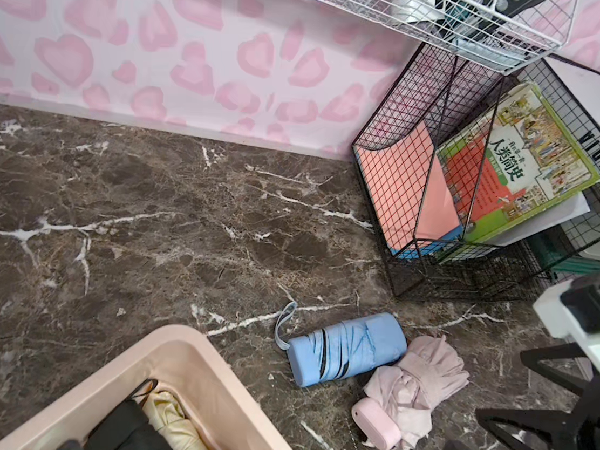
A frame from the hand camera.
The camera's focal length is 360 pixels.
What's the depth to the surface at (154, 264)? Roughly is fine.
About 43 cm
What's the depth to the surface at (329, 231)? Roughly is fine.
About 59 cm
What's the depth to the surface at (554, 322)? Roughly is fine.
About 28 cm
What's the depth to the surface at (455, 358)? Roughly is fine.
About 48 cm
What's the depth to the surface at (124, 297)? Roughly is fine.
About 40 cm
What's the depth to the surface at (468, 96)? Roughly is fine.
About 68 cm
